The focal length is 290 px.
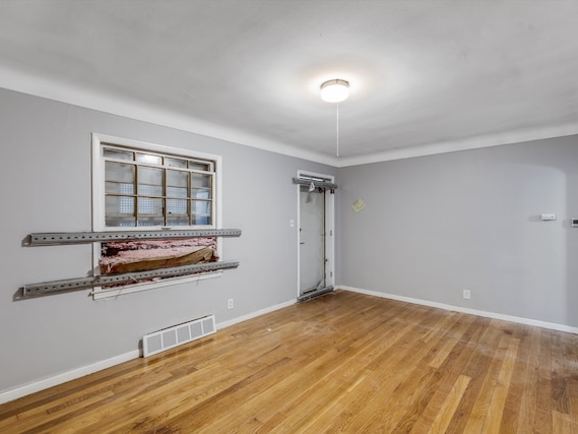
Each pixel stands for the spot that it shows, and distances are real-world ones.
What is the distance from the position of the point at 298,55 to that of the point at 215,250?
2.42 m

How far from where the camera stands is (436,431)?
6.23 ft

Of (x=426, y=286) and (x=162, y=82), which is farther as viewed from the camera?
(x=426, y=286)

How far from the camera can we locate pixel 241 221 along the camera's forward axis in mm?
3966

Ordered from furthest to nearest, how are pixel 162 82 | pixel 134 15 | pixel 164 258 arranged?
1. pixel 164 258
2. pixel 162 82
3. pixel 134 15

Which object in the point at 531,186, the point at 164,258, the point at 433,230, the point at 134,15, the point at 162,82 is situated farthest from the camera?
the point at 433,230

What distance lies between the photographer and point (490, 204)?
13.2 ft

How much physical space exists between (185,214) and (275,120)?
5.00ft

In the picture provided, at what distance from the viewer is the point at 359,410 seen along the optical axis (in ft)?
6.97

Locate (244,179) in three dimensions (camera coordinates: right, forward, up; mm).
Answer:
(-603, 4005, 509)

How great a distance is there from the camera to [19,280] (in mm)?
2352

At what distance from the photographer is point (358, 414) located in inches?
81.9

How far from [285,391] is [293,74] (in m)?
2.52

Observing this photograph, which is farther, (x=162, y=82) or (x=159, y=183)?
(x=159, y=183)

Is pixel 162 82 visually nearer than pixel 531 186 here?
Yes

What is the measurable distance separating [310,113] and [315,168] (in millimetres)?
1988

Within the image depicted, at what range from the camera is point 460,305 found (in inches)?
169

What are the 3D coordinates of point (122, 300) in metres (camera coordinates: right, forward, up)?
(-1.61, 2.89, -0.81)

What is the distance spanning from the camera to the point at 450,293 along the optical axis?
4.38 meters

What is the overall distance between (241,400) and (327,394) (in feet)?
2.19

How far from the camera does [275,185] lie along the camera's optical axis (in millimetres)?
4438

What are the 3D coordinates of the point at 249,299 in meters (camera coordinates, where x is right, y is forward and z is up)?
(-0.54, 4.06, -1.13)

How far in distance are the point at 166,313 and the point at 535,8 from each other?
3781 millimetres
